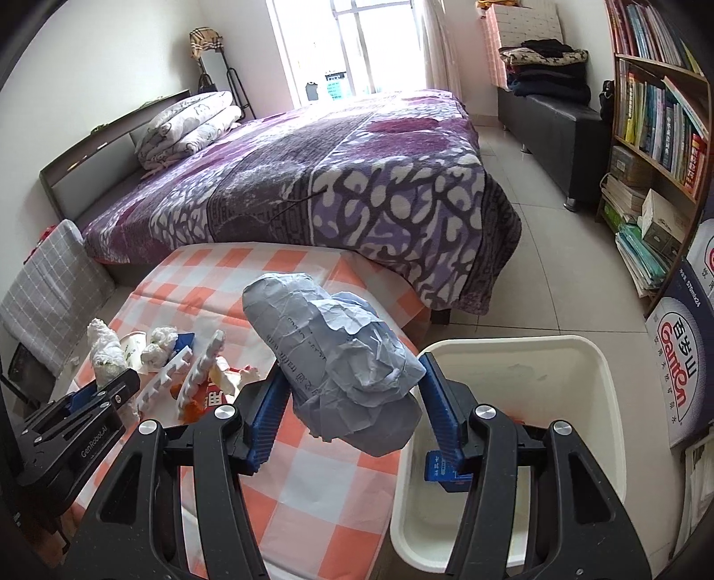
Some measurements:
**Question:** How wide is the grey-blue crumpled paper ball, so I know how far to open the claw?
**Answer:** ~44 millimeters.

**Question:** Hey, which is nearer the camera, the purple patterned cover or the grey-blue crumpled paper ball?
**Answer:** The grey-blue crumpled paper ball.

